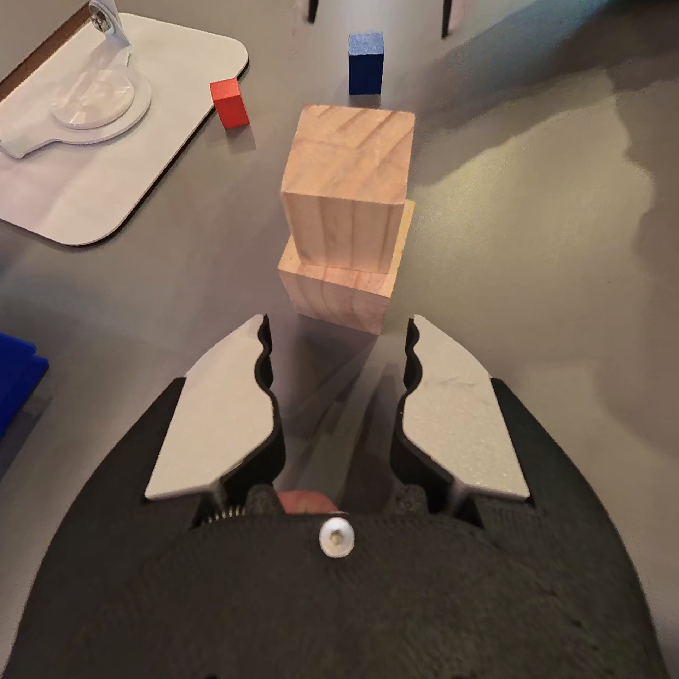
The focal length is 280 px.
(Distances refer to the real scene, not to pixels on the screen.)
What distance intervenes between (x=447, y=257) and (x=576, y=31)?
0.840ft

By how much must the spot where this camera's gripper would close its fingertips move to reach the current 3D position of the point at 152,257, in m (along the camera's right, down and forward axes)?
(-0.122, -0.043, 0.044)

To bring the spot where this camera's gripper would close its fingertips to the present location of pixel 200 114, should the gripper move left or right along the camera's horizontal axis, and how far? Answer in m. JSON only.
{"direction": "left", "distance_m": 0.108}

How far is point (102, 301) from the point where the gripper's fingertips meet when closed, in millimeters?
152

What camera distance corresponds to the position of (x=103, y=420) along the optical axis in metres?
0.155

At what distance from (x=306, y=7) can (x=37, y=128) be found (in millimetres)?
233

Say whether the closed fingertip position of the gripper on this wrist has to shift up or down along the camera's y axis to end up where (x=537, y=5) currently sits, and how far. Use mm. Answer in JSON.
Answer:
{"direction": "up", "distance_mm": 287}

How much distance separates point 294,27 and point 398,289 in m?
0.276

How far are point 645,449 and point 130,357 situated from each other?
0.908 ft

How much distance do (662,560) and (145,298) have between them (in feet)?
0.970

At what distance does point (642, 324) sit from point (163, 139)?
1.112 ft

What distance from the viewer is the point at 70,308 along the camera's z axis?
0.580 feet

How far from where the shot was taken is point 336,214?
0.301ft

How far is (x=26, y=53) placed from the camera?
25.9 centimetres

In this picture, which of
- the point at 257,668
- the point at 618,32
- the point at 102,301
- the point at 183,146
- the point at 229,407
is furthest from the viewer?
the point at 618,32

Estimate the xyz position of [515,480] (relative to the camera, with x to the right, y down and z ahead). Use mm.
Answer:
(38, 31, 62)

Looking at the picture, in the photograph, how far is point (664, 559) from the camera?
12.6 centimetres

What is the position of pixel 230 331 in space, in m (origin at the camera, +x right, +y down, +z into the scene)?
(-0.065, -0.005, 0.169)

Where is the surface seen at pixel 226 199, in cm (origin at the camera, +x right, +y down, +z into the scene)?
(-7.9, -9.8, 19.9)

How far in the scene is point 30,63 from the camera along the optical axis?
10.04 inches

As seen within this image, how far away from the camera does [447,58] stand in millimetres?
237

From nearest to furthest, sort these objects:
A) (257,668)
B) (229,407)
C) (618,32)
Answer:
(257,668), (229,407), (618,32)

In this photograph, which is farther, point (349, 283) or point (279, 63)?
point (279, 63)

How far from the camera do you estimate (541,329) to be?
0.162 meters

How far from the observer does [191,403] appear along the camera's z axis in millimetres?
80

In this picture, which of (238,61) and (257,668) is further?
(238,61)

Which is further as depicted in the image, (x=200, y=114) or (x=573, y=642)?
(x=200, y=114)
